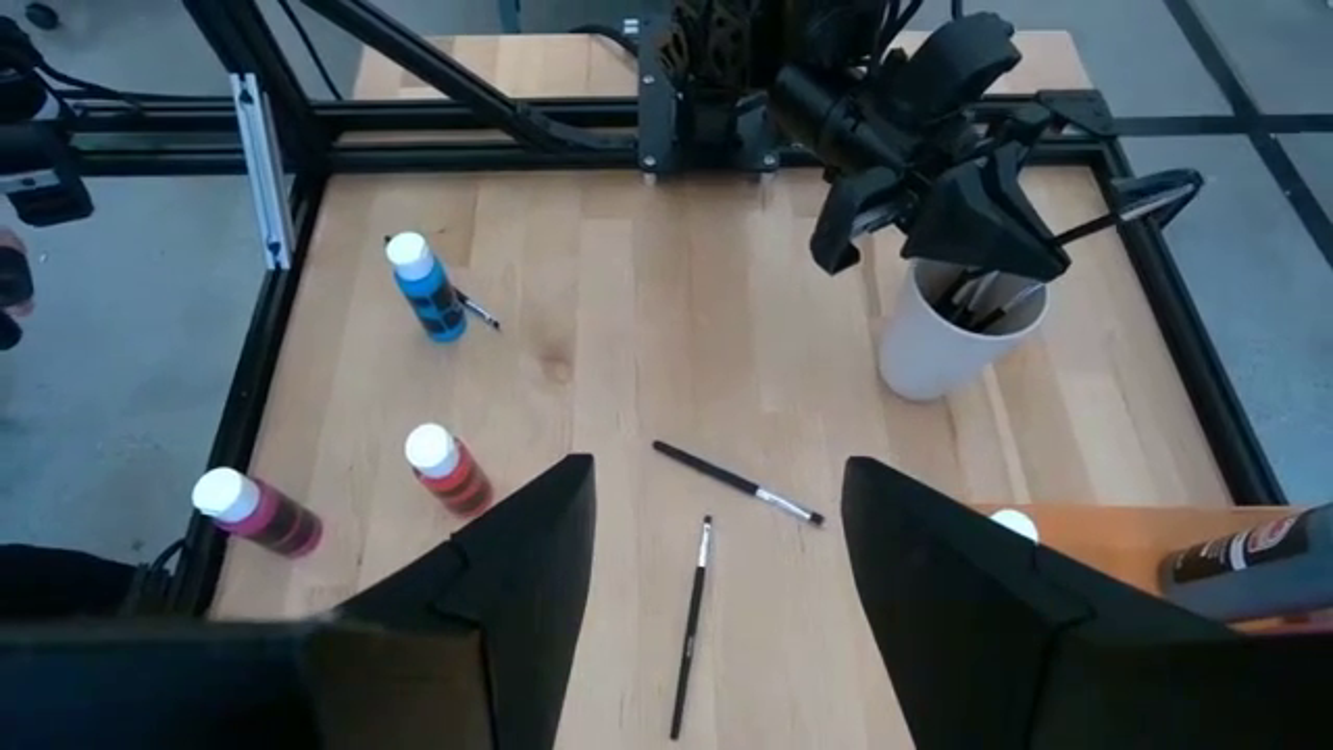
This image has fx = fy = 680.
- If this photo were mirrored horizontally, which would appear on the right, the white cup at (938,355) or the red paint bottle at (253,511)?
- the red paint bottle
- In standard image pixel coordinates, would the check x(the red paint bottle at (253,511)) < x(the white cup) pass?
- yes
- Would the red paint bottle at (253,511) have a smaller row number than the white cup in an image array where row 0 is the top?
- no
